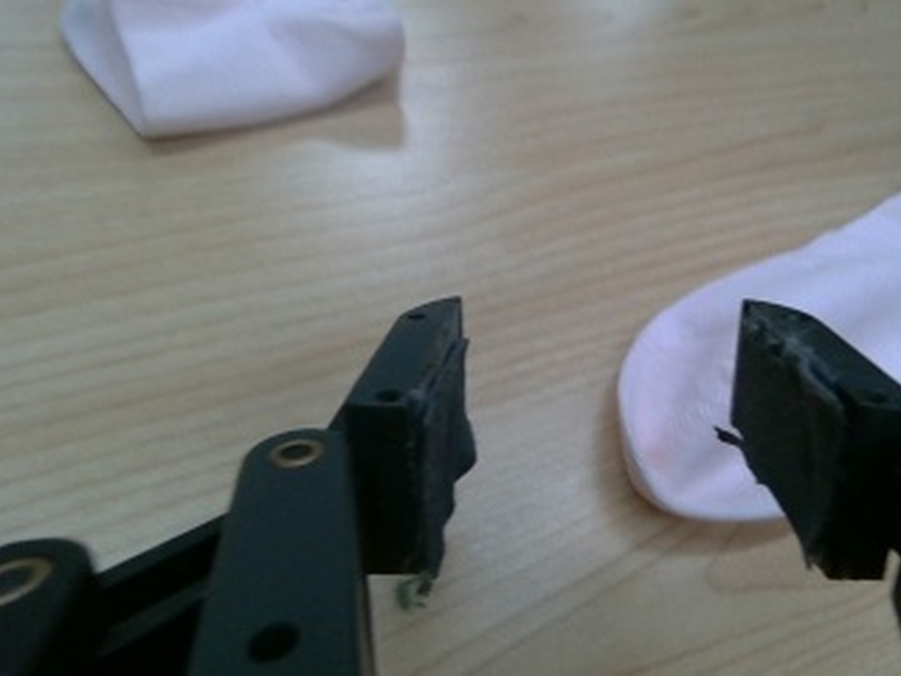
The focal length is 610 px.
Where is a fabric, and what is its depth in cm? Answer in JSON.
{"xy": [204, 63], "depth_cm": 17.3}
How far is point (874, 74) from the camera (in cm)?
28.3
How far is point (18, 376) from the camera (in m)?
0.125
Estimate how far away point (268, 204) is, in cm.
16.6
